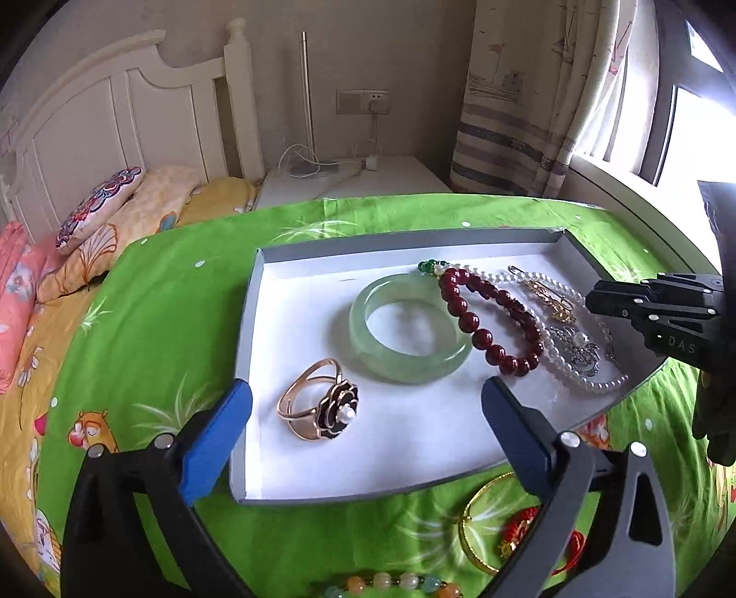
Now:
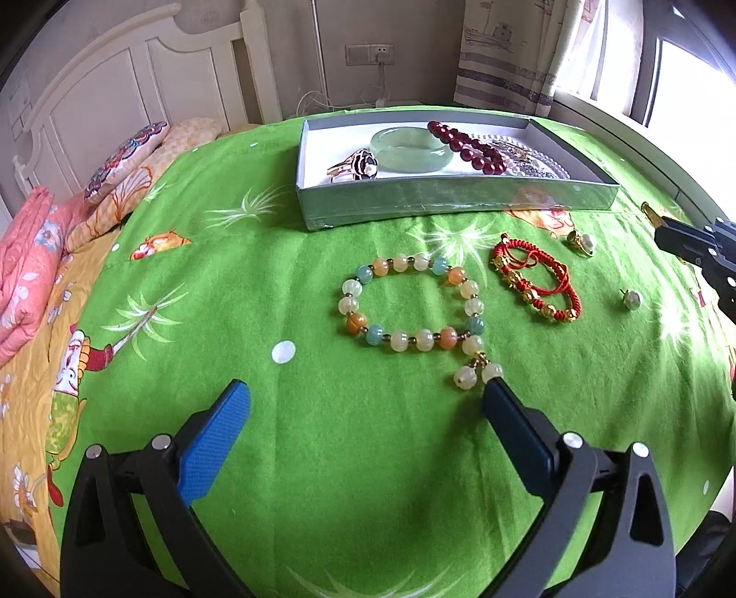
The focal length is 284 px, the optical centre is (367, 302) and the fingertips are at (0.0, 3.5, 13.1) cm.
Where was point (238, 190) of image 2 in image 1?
[171, 376]
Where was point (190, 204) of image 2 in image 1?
[122, 372]
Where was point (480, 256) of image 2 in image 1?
[486, 545]
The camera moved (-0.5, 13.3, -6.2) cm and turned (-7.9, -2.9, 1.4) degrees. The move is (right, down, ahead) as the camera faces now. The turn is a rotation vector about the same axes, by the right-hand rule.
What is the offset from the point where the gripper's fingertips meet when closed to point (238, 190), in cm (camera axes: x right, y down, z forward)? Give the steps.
Match in image 1: (171, 376)
Lens distortion: too large to triangulate
Estimated depth ≈ 23.1 cm
Right of the camera ≈ -12.0 cm
Down from the camera ≈ -10.5 cm
From the fingertips = (right, down, depth) - fingertips = (-12.0, -10.5, 23.1) - (0.0, 3.5, 13.1) = (-12.0, -14.0, 10.0) cm
Between the fingers? no
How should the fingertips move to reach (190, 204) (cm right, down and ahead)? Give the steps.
Match in image 1: (122, 372)
Lens distortion: too large to triangulate
Estimated depth ≈ 22.7 cm
Right of the camera ≈ -17.3 cm
Down from the camera ≈ -9.6 cm
From the fingertips = (right, down, depth) - fingertips = (-17.3, -9.6, 22.7) - (0.0, 3.5, 13.1) = (-17.3, -13.1, 9.6) cm
Between the fingers? no
